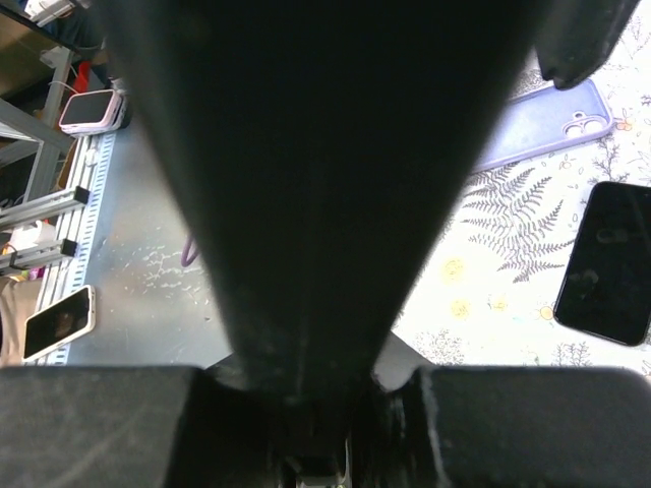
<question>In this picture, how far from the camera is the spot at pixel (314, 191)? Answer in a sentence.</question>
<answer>From the lens, the spot at pixel (314, 191) is about 3.8 cm away.</answer>
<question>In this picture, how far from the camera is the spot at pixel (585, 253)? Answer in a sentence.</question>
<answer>From the lens, the spot at pixel (585, 253) is about 37.1 cm away.</answer>
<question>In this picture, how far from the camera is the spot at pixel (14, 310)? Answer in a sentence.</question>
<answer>From the lens, the spot at pixel (14, 310) is about 83.3 cm away.</answer>
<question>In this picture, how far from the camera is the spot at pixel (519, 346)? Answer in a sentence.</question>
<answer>From the lens, the spot at pixel (519, 346) is about 37.7 cm away.</answer>
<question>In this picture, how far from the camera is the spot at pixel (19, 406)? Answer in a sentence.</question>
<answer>From the lens, the spot at pixel (19, 406) is about 3.2 cm away.</answer>
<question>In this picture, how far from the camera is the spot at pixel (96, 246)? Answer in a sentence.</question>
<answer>From the lens, the spot at pixel (96, 246) is about 70.0 cm away.</answer>
